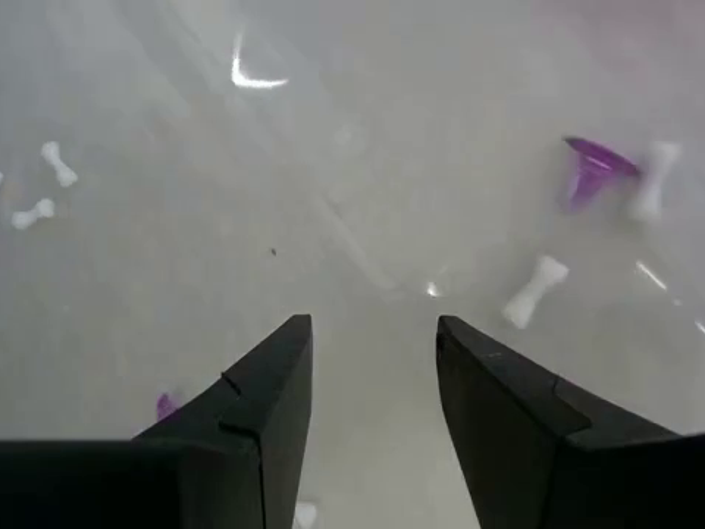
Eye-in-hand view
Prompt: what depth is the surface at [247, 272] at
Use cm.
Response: That's 19.5cm.

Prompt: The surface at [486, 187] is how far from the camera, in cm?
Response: Maybe 16.6cm.

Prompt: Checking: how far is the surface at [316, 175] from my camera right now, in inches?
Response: Maybe 7.4in.

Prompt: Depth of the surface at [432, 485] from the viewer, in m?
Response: 0.169m from the camera.

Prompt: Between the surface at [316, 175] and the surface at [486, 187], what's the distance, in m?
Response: About 0.064m apart.

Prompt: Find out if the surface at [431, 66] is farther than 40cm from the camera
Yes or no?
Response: No.

